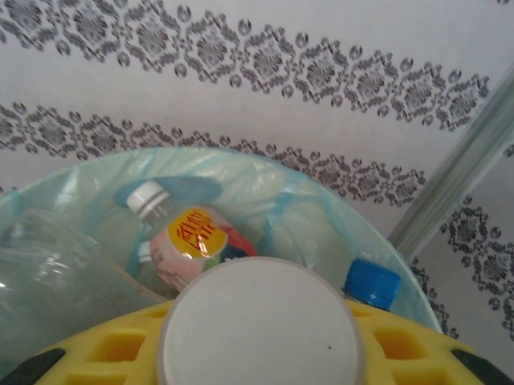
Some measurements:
Input: in the image, relative to the white cap seen at (143,200), is the blue cap seen at (372,284) left or right?
Output: right
Input: In the image, does the blue cap seen at (372,284) appear up or down from the white cap seen at (143,200)?
Output: down
Input: The white cap seen at (143,200) wider than 0.04 m? Return a boolean.
Output: false
